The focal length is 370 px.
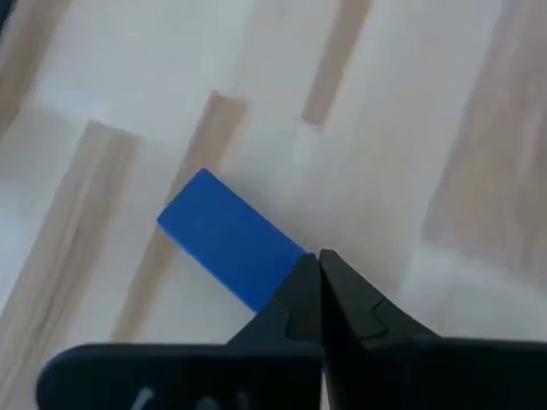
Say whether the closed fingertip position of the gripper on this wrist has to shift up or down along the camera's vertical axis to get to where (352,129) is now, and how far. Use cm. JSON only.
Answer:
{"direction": "up", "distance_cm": 4.1}

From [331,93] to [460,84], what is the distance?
36 mm

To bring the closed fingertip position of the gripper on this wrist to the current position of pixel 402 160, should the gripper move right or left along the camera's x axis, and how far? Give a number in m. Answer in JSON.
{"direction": "right", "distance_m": 0.024}

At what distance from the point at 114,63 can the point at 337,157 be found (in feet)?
0.247

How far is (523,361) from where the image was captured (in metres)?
0.035

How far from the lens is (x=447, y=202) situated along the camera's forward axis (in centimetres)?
10.0

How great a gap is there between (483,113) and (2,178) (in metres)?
0.145

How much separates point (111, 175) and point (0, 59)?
0.184 feet

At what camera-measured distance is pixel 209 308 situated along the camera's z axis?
10.5 centimetres

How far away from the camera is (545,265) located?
0.096 metres

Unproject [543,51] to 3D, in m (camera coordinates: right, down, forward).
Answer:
(0.074, -0.042, 0.101)

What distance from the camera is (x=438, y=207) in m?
0.100

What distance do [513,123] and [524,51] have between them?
21 millimetres

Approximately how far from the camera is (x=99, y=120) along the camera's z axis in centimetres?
11.5

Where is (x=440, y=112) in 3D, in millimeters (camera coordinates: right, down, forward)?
(47, -26, 103)

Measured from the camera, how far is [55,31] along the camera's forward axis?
0.393ft

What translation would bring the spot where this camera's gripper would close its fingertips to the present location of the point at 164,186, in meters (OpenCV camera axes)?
(-0.044, -0.025, 0.002)

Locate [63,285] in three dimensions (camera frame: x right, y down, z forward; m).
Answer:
(-0.063, 0.024, 0.111)

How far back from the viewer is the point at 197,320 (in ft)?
0.345

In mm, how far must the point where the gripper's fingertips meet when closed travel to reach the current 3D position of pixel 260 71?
61

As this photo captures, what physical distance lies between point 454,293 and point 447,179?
3.1 cm

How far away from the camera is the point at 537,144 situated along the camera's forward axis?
0.324ft
